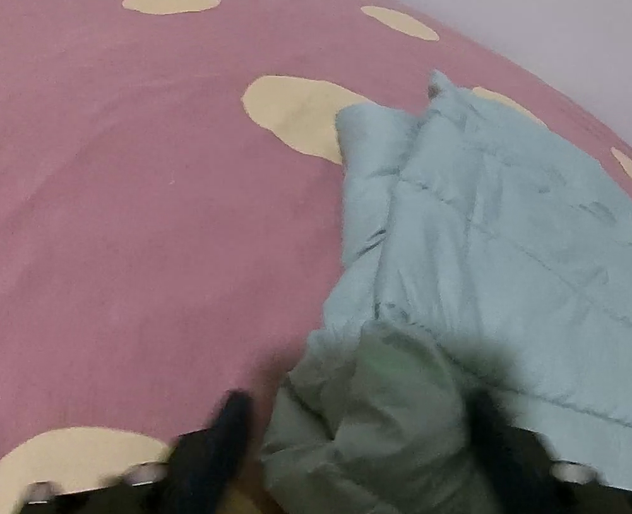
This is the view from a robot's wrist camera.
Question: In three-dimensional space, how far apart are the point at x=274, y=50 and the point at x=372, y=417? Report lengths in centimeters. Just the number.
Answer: 28.1

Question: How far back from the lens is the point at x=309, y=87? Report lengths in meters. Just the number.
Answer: 0.251

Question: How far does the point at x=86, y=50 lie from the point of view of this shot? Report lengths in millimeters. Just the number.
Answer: 225

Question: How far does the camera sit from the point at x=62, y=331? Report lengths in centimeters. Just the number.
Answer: 10.9

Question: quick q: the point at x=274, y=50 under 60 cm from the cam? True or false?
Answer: true

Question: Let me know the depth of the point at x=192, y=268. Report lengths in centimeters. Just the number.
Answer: 14.0

